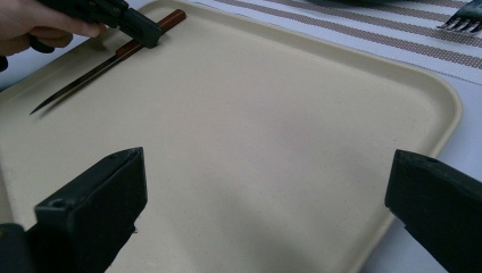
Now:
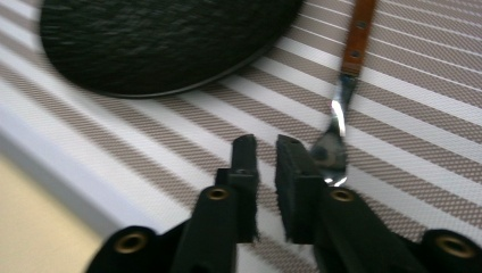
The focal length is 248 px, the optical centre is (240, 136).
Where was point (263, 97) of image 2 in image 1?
out of view
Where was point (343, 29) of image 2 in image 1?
out of view
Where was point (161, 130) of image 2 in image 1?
[378, 19]
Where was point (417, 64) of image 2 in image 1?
out of view
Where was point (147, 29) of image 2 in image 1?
out of view
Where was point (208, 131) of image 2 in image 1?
[420, 17]
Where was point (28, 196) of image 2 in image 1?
[285, 49]
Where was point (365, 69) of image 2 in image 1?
out of view
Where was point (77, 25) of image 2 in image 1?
out of view
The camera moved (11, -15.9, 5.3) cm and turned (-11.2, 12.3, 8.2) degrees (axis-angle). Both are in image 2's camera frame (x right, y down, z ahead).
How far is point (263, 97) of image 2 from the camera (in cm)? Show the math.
In image 1: out of view, so can't triangulate
Depth by eye ≈ 16.4 cm
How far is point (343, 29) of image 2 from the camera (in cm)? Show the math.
In image 1: out of view, so can't triangulate
Depth by eye ≈ 17.8 cm
